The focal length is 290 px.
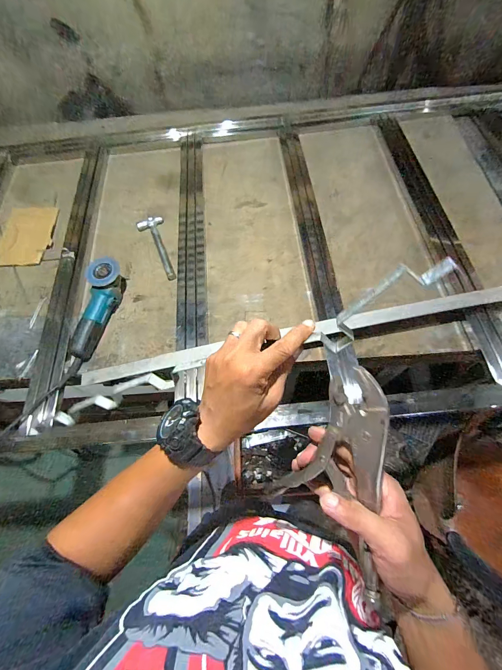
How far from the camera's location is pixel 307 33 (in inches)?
59.07

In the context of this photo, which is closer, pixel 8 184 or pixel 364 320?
pixel 364 320

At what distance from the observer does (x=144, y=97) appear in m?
1.762

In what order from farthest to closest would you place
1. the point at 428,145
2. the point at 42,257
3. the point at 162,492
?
the point at 428,145 > the point at 42,257 > the point at 162,492

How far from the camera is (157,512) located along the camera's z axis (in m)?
0.324

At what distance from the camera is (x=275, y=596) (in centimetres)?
28.6

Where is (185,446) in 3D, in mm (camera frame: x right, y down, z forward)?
(-65, 110, 287)

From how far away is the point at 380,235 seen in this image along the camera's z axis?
93.0cm

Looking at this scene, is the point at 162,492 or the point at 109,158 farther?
the point at 109,158

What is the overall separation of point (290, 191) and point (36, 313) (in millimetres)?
910

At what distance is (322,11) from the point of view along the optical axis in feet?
4.637

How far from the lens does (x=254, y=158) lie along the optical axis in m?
1.112

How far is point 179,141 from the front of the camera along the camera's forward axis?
1155mm

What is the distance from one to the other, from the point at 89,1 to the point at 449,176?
189.1 cm

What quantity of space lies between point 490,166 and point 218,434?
1.363 m

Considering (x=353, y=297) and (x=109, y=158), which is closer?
(x=353, y=297)

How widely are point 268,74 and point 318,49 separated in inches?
11.65

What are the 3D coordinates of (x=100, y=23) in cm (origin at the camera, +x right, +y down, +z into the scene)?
(-77.3, -159.4, 149.1)

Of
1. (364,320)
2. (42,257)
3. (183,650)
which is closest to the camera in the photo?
(183,650)

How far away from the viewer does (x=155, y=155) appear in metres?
1.139

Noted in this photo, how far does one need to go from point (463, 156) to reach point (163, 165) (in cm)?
108.8

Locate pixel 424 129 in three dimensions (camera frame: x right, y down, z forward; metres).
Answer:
(0.647, -0.766, 1.086)

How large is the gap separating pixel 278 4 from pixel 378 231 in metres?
1.439
